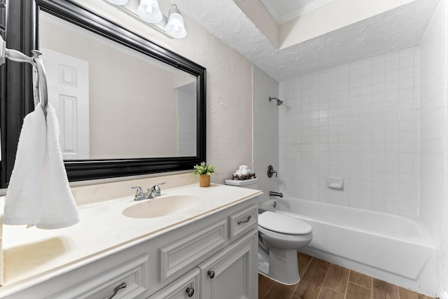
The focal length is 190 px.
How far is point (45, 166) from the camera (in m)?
0.479
